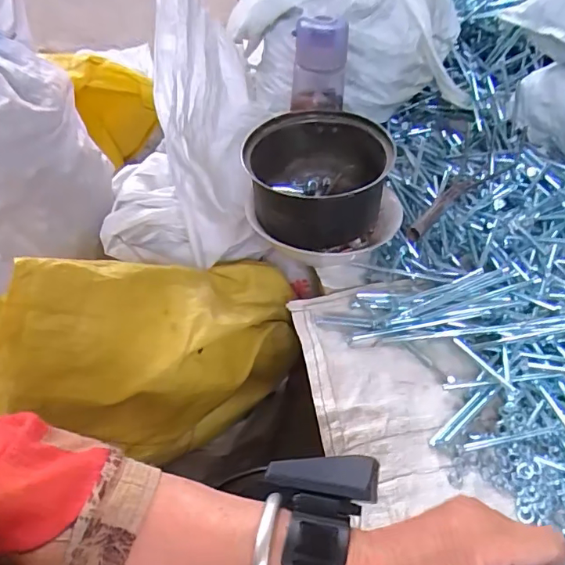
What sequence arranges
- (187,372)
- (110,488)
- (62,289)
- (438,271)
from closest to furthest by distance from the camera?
(110,488) < (62,289) < (187,372) < (438,271)

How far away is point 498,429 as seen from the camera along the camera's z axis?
0.483m

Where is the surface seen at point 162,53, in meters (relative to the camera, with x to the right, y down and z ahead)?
(-0.146, -0.278, 0.639)

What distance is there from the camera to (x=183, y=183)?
24.81 inches

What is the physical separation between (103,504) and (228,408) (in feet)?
1.167

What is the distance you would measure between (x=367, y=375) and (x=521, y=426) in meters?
0.154

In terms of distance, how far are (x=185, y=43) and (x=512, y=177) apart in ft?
1.601

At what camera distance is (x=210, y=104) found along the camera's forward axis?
2.281 feet

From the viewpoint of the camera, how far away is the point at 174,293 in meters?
0.570

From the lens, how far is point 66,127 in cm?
60.6

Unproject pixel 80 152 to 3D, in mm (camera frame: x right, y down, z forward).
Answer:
(-242, -155, 623)

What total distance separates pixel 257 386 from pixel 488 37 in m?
0.975

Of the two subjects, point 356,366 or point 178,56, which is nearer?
point 356,366

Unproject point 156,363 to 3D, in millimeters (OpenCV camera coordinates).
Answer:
(-132, 86, 531)

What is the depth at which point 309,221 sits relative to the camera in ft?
1.872

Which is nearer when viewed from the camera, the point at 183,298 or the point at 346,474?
the point at 346,474

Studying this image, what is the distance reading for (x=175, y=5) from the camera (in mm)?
629

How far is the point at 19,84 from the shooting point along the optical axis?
1.872 ft

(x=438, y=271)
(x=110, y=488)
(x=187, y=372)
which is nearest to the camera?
(x=110, y=488)

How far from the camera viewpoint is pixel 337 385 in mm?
497

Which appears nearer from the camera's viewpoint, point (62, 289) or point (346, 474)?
point (346, 474)

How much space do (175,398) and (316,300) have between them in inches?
7.81

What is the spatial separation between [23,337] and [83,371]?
0.208 feet
